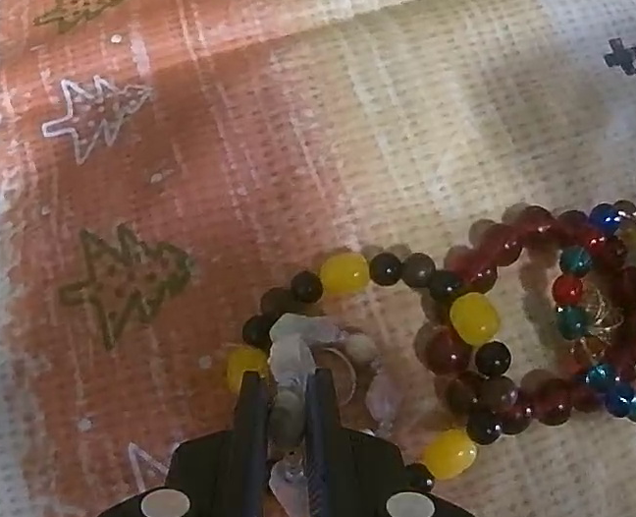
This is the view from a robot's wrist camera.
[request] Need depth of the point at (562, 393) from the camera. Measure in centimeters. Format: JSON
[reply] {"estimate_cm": 15.9}
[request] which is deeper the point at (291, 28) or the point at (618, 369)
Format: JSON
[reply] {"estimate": "point at (291, 28)"}
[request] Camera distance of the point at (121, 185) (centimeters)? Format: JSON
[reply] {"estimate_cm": 18.7}
